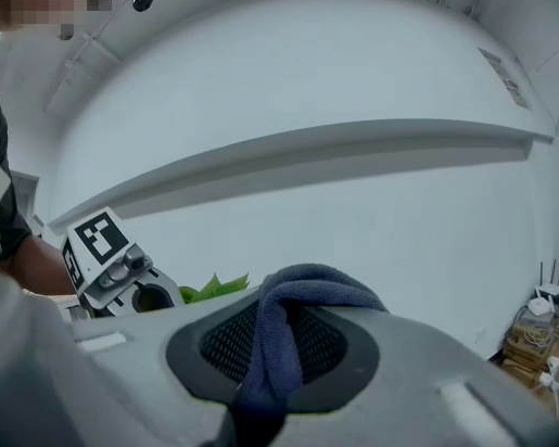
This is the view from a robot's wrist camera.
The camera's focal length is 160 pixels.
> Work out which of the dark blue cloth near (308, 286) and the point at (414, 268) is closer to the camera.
the dark blue cloth near (308, 286)
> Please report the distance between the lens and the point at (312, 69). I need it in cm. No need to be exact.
around 49 cm
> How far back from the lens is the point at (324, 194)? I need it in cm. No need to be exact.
around 63 cm
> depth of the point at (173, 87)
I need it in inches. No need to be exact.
around 24 in
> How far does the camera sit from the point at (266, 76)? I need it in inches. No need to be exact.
around 20 in
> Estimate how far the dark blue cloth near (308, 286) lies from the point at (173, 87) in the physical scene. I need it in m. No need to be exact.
around 1.07 m
